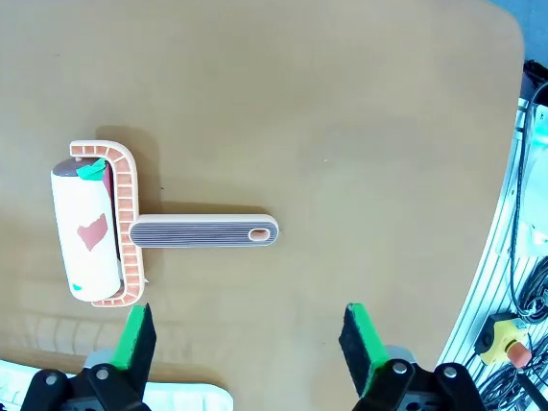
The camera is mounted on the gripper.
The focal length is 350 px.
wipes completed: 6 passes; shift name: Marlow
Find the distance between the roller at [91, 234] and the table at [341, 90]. 8.5 inches
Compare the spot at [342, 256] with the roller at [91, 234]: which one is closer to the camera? The roller at [91, 234]
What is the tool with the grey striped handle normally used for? Picking up lint and bits
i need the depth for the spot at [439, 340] 14.2 inches
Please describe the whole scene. A lint roller with a white cylinder and a grey striped handle lies on a beige table, with pink and green bits on its white surface. Two black gripper fingers with green tips reach in from the bottom edge, and part of a white object shows at the bottom left. On the right, past the table edge, there are black cables and a yellow box with a red button.
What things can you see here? Lint roller, table, gripper fingers, cables, white object, yellow box with a red button
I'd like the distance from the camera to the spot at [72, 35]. 8.3 inches
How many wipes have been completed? 6 passes
